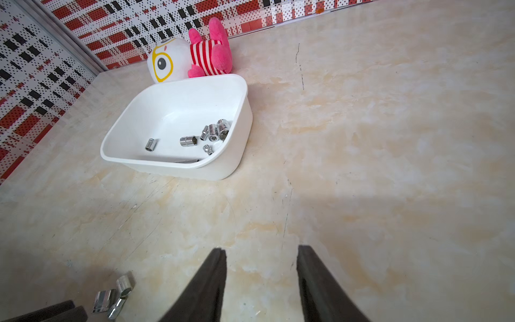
> In camera terms, does the TCP go up or down to point at the plush doll at pixel 177,61?
up
> Compute the lateral displacement of the plush doll at pixel 177,61 from the center of the fingertips. (in centimeters)
left 17.3
> how far do I still have to push forward to be even with the plush doll at pixel 177,61
(in centimeters) Number only.
36.1
